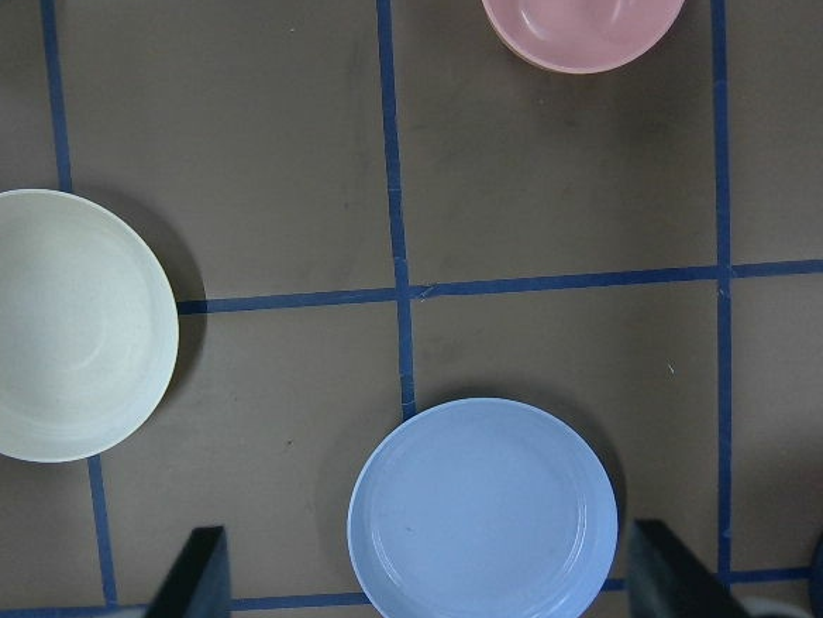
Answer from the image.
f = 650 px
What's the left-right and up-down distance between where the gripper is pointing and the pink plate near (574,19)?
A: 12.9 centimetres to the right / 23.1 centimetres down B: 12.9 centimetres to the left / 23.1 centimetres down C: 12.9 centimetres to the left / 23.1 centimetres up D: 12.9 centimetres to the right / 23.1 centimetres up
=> D: 12.9 centimetres to the right / 23.1 centimetres up
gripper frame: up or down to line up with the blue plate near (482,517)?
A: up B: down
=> B: down
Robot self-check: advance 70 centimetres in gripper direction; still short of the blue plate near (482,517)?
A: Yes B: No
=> B: No
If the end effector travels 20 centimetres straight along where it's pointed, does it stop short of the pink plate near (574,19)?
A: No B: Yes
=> B: Yes
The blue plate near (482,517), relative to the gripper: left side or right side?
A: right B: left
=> A: right
